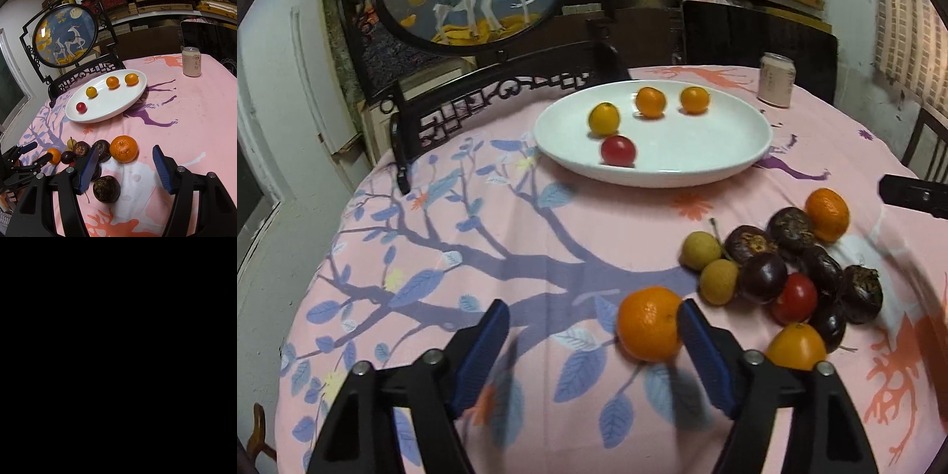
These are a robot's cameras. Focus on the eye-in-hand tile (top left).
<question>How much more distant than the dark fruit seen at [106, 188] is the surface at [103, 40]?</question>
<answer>That's about 84.5 centimetres.</answer>
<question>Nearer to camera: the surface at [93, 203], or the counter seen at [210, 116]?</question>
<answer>That's the surface at [93, 203].</answer>
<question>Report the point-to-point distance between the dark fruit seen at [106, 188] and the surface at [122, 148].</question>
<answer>About 6.4 centimetres.</answer>
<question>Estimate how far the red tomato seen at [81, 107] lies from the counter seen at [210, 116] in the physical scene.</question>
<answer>Somewhere around 31.4 centimetres.</answer>
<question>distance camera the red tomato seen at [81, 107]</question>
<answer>29.9 centimetres or so.</answer>
